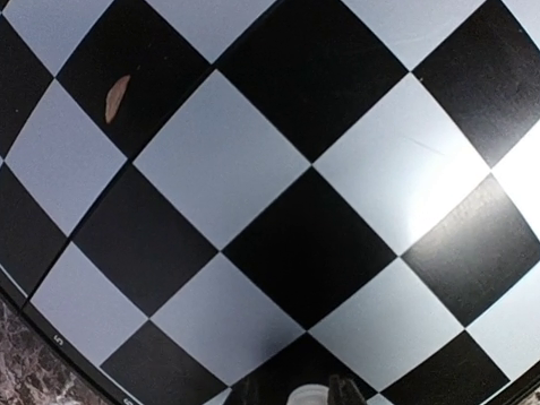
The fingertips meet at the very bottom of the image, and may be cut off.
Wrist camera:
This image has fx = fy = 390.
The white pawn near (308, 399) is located 0.3 inches from the end effector's fingertips.
